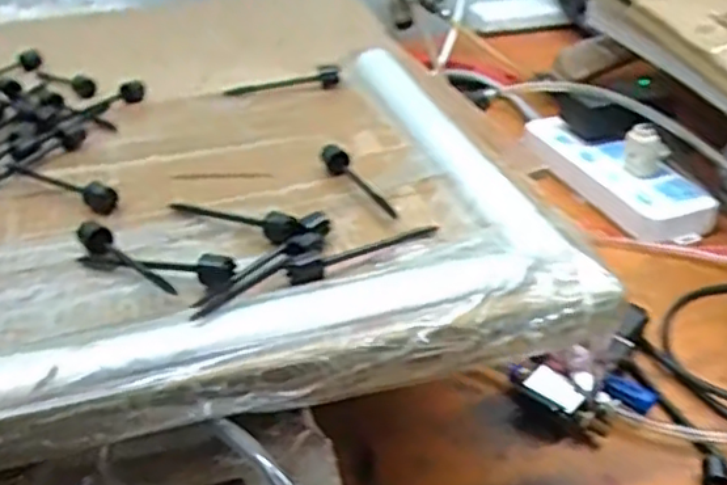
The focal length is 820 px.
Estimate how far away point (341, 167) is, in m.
0.461
